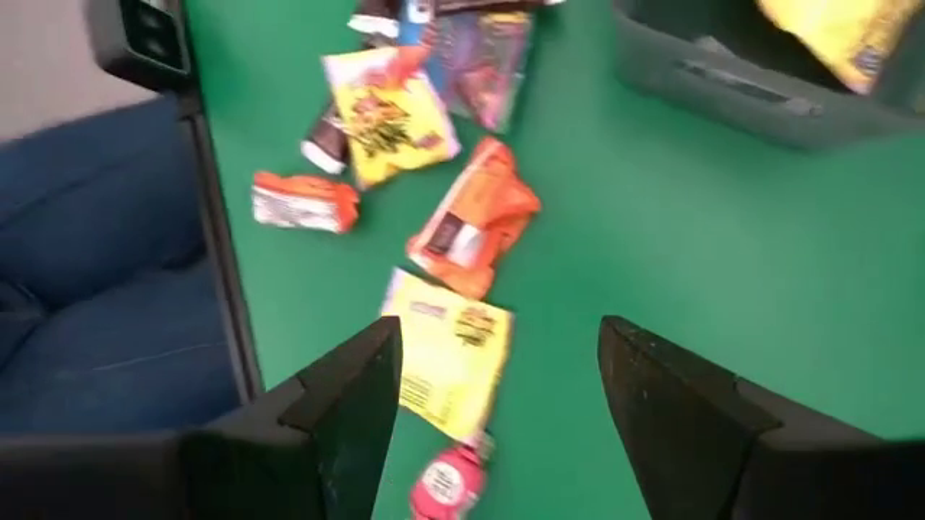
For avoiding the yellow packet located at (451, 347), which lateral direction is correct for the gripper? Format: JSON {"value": "right"}
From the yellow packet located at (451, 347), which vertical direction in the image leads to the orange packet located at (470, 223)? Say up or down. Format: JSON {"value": "up"}
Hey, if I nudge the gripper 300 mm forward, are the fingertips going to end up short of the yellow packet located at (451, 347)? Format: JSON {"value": false}
